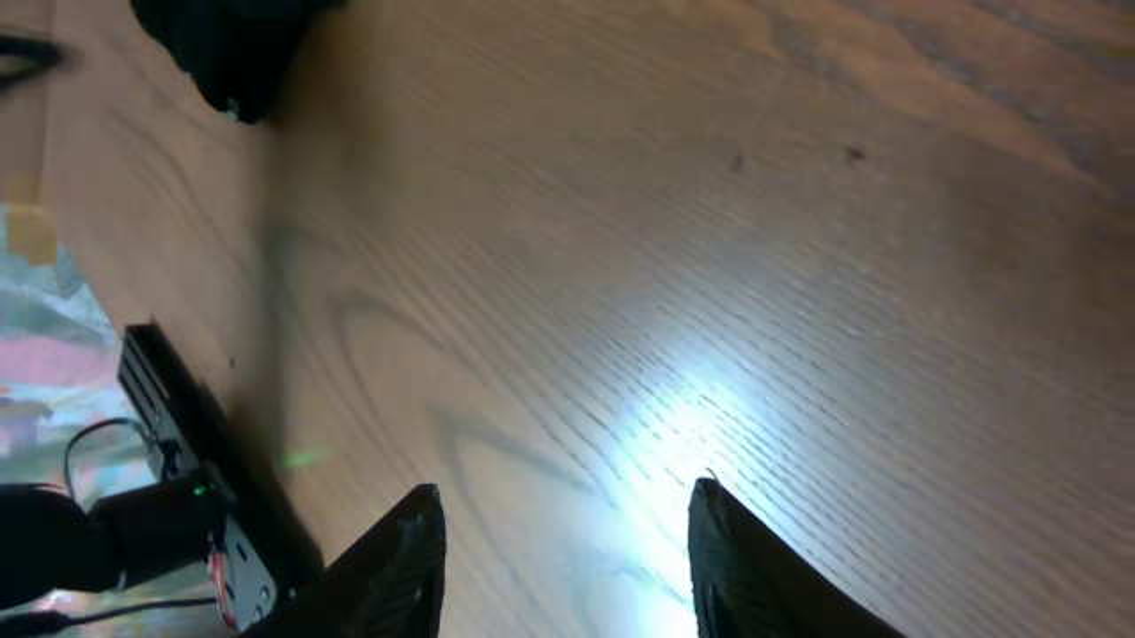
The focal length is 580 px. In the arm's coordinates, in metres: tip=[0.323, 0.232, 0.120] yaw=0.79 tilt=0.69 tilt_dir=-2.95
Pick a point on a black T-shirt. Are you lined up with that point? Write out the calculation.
Black T-shirt: pixel (231, 43)
Spot straight below the gripper: (775, 398)
Error right in the picture ≈ -0.302 m
Error up in the picture ≈ 0.178 m
Picture right, in the arm's axes = (cos(yaw), sin(yaw)) = (cos(0.79), sin(0.79)) = (0.704, 0.710)
Picture up, in the arm's axes = (-sin(yaw), cos(yaw)) = (-0.710, 0.704)
Move = error right × picture right + error up × picture up = -0.302 × (0.704, 0.710) + 0.178 × (-0.710, 0.704) = (-0.339, -0.089) m
New position = tip + move = (0.323, 0.232) + (-0.339, -0.089) = (-0.016, 0.143) m
Length of the move = √((-0.339)² + (-0.089)²) = 0.350 m
Lined up (within 0.02 m)? 0.350 ≥ 0.02, so no
